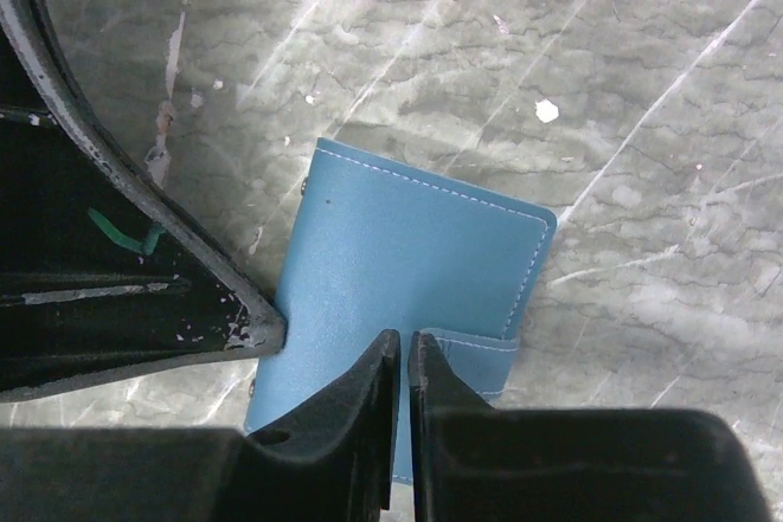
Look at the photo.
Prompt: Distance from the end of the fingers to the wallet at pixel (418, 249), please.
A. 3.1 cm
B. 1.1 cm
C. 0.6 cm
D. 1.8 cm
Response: A.

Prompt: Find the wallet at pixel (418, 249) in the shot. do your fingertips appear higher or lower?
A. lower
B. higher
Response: A.

